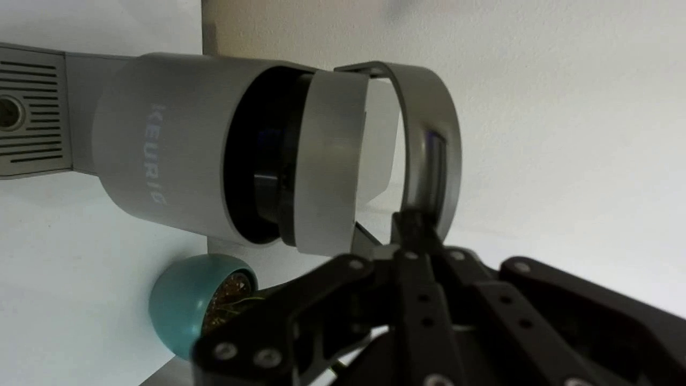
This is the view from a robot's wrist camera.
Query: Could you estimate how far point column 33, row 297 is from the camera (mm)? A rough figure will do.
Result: In this image, the depth of point column 33, row 297 is roughly 405mm.
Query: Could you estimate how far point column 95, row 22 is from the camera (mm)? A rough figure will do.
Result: In this image, the depth of point column 95, row 22 is roughly 412mm.
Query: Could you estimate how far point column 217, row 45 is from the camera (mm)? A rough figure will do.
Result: In this image, the depth of point column 217, row 45 is roughly 833mm.
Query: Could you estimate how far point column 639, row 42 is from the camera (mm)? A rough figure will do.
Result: In this image, the depth of point column 639, row 42 is roughly 575mm.
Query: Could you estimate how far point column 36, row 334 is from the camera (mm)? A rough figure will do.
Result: In this image, the depth of point column 36, row 334 is roughly 414mm.
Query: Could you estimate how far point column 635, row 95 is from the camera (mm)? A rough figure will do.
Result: In this image, the depth of point column 635, row 95 is roughly 590mm.
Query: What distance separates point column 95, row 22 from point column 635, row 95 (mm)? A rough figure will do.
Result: Measured point to point, point column 95, row 22 and point column 635, row 95 are 720mm apart.
